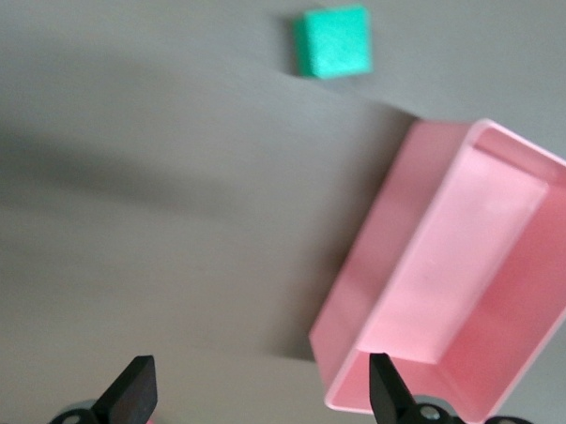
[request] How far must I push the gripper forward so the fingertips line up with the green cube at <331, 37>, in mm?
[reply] The green cube at <331, 37> is 147 mm ahead.
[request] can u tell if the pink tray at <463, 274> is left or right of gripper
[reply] My answer: right.
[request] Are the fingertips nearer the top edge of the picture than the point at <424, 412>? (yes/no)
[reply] Yes.
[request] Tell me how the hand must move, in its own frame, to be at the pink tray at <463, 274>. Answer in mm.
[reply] Shift 250 mm right, 41 mm down and 315 mm forward.
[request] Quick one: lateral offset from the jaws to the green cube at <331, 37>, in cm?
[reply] Maybe 4.8 cm right.
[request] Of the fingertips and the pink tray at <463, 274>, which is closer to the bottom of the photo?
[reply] The fingertips are nearer the bottom of the photo than the pink tray at <463, 274>.
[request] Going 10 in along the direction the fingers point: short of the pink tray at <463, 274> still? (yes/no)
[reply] yes
